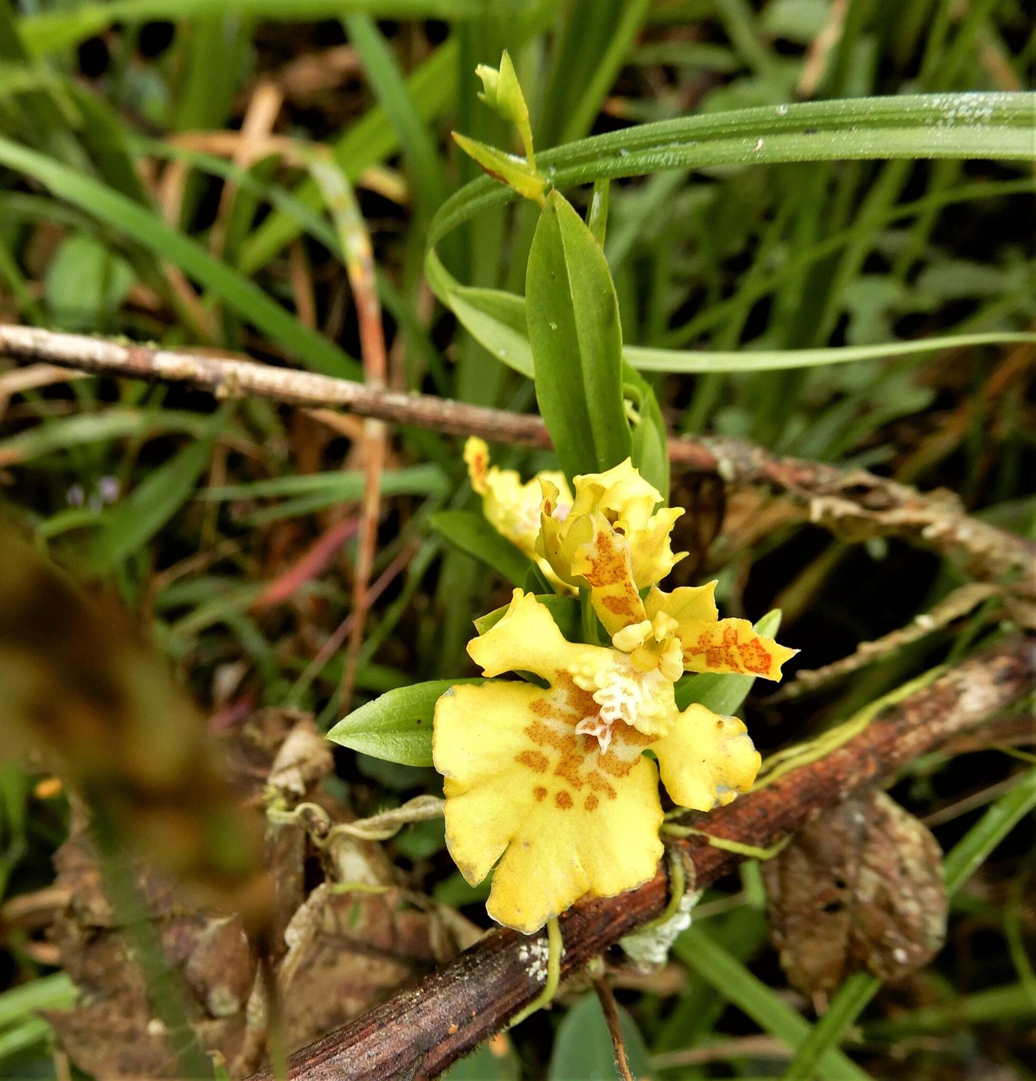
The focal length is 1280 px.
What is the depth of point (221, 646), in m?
0.237
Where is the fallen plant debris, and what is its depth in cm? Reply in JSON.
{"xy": [855, 896], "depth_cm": 16.8}
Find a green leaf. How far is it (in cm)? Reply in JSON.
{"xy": [576, 343], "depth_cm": 13.6}
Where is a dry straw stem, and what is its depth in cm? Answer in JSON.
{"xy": [889, 640], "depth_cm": 17.9}
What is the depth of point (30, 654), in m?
0.068
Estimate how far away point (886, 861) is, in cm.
16.7
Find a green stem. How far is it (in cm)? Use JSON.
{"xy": [550, 974], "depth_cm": 12.9}
